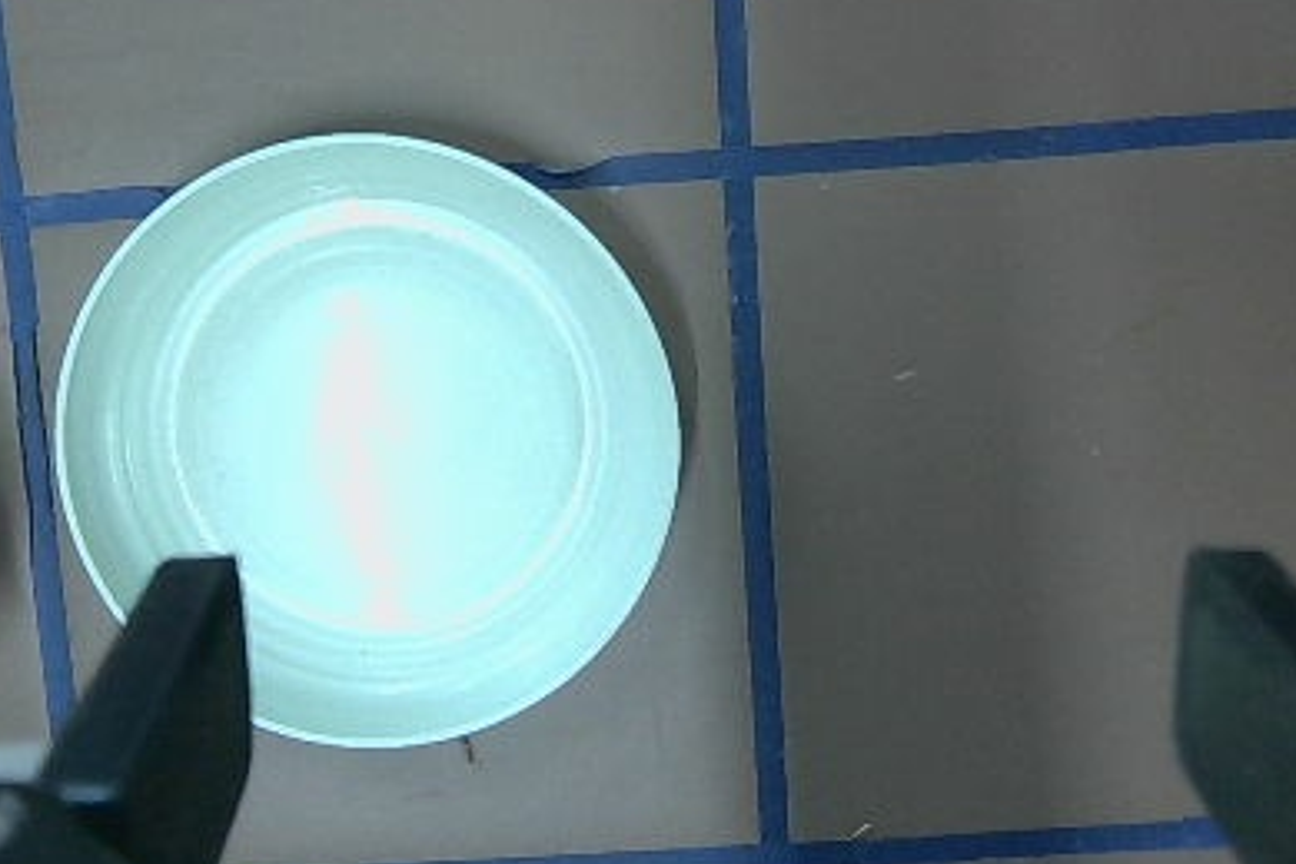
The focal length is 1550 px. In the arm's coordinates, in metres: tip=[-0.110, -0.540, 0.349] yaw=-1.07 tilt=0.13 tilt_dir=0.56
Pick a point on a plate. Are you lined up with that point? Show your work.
Plate: at (367, 373)
Going straight down, the gripper lands at: (668, 245)
Offset right in the picture ≈ -0.099 m
Offset up in the picture ≈ -0.041 m
Picture right, in the arm's axes = (cos(yaw), sin(yaw)) = (cos(-1.07), sin(-1.07)) = (0.480, -0.877)
Picture up, in the arm's axes = (-sin(yaw), cos(yaw)) = (0.877, 0.480)
Move = offset right · picture right + offset up · picture up = -0.099 · (0.480, -0.877) + (-0.041) · (0.877, 0.480) = (-0.083, 0.067) m
Goal = tip + move = (-0.110, -0.540) + (-0.083, 0.067) = (-0.193, -0.473) m
Length of the move = √((-0.083)² + 0.067²) = 0.107 m
Lined up (within 0.02 m)? 0.107 ≥ 0.02, so no
